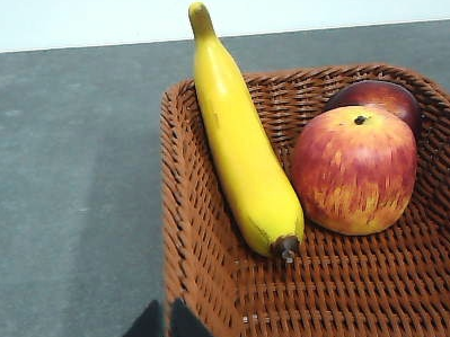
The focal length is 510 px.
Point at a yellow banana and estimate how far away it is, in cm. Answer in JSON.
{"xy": [261, 194], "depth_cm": 28.1}
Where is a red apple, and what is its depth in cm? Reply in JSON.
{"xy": [355, 152], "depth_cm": 27.8}
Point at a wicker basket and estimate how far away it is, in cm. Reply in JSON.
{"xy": [393, 324], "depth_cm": 25.3}
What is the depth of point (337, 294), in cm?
27.2
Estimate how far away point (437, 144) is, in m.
0.331
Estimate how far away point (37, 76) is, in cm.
61.7
